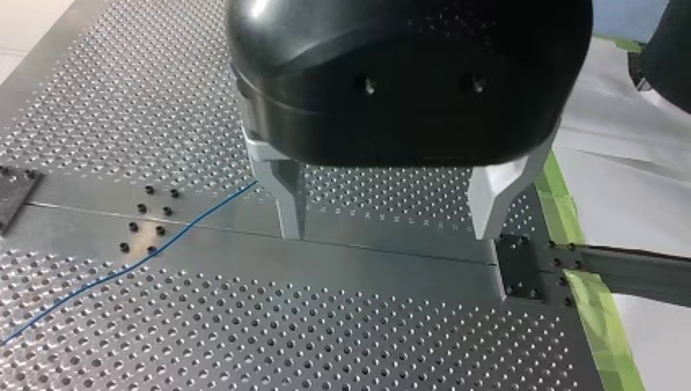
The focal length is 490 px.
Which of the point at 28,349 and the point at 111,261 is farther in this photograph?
the point at 111,261

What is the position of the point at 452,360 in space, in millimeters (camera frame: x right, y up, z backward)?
(109, -162, -535)

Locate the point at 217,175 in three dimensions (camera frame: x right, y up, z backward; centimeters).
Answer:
(-17.7, 4.8, -65.6)

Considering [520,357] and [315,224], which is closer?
[520,357]

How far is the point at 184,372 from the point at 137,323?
2.83 inches

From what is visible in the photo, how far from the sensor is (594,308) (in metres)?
0.609

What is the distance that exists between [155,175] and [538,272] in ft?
1.661

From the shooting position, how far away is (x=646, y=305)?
2.052 feet

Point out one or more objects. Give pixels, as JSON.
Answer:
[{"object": "thin blue cable", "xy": [134, 266]}]

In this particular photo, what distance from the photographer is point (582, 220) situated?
0.716 metres

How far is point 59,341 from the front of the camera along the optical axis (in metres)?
0.484

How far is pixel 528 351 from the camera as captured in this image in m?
0.558

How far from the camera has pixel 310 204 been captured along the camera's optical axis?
0.649 metres

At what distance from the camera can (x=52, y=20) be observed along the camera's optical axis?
168.1 centimetres

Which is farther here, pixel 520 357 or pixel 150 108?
pixel 150 108

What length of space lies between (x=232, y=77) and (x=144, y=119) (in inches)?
6.52

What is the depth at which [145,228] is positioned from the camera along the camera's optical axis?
1.905 ft

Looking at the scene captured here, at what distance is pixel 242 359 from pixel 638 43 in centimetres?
115.4
